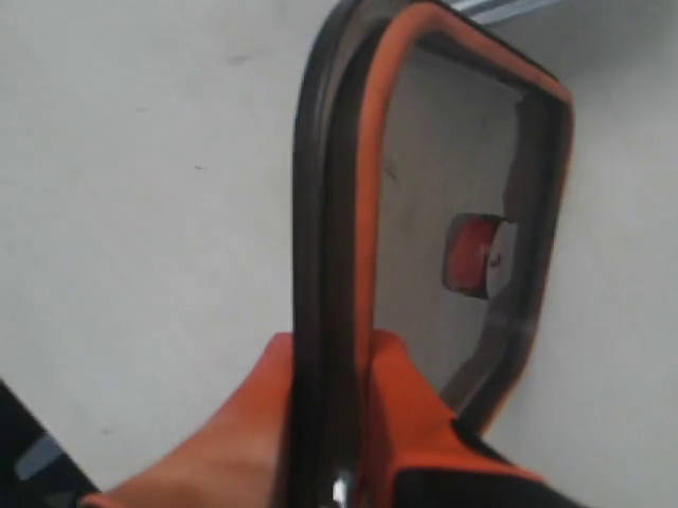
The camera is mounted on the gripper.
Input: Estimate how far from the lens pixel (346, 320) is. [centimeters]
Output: 9 centimeters.
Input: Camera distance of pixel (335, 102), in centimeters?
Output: 9 centimeters.
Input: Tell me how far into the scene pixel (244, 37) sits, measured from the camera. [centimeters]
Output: 26 centimeters.
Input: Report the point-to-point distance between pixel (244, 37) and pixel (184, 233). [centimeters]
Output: 11 centimeters.
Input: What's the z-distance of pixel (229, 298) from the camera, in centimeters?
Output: 29 centimeters.
